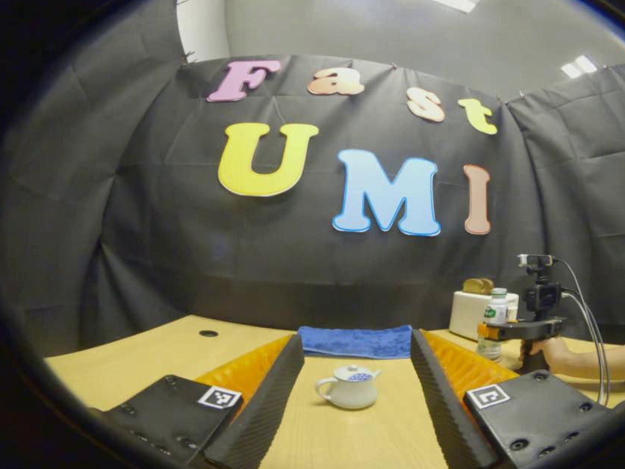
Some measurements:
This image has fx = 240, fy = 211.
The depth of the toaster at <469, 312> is 56.1 cm.
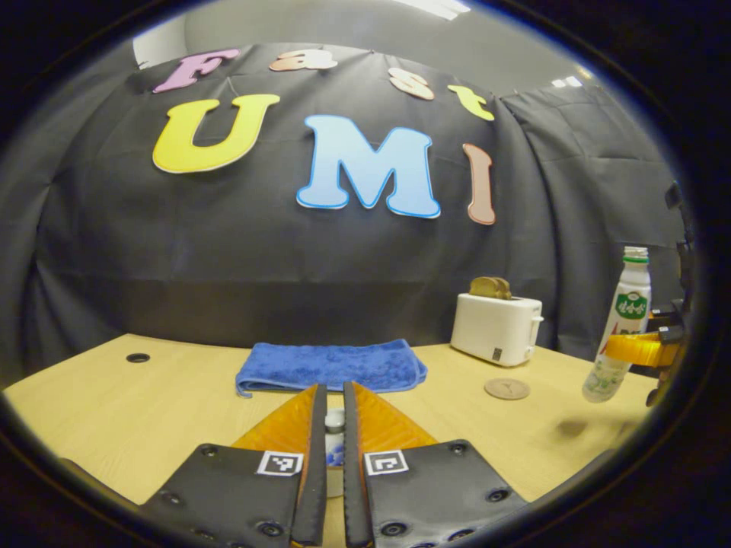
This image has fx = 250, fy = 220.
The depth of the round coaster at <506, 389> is 34.0 cm.
